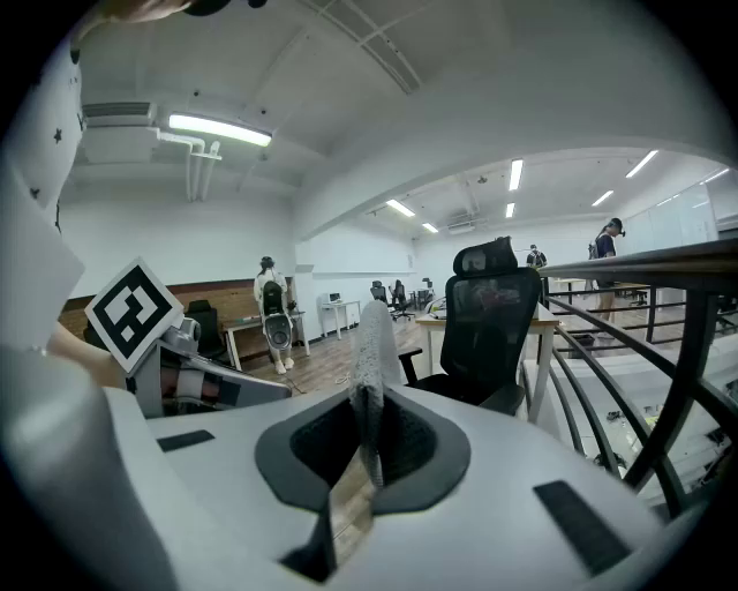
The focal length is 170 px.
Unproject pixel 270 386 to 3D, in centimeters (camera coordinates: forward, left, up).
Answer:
(13.7, 9.3, -8.1)

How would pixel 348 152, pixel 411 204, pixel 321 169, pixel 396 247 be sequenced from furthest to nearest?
pixel 396 247 > pixel 411 204 > pixel 321 169 > pixel 348 152

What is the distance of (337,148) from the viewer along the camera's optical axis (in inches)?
87.77

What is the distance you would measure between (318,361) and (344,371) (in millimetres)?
570

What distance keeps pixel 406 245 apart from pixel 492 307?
18.717 ft

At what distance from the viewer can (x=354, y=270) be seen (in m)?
4.47

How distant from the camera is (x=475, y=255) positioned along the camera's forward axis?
793 millimetres

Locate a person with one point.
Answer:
(275, 301)

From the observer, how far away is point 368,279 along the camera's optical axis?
493.1cm

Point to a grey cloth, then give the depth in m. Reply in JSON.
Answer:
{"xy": [371, 348], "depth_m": 0.103}

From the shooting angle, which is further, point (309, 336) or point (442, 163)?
point (309, 336)

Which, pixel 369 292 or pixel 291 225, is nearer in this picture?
pixel 291 225

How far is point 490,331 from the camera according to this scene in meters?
0.67

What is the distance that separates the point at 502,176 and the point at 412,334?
13.310 feet

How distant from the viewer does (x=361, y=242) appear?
15.319 ft

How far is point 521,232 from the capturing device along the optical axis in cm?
430.7

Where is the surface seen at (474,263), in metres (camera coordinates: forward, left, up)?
(0.795, -0.519, 0.171)

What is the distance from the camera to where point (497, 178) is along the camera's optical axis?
2.98 meters

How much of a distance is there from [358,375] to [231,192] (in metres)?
3.76
